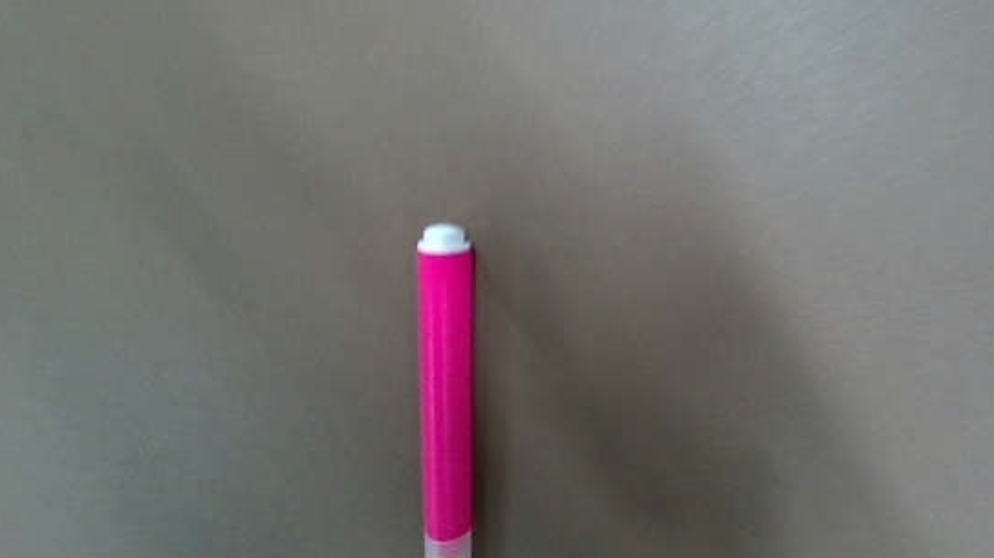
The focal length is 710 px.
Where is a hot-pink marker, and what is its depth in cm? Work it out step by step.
Location: (443, 410)
Opposite edges: (420, 429), (473, 429)
Size in the image = 473 − 420 = 53 px
True size ≈ 1.6 cm
Distance from the camera = focal length × true size / size in the image = 710 × 1.6 / 53 = 21.4 cm
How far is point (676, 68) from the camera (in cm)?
18.8
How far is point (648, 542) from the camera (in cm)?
22.6
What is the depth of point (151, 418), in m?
0.25
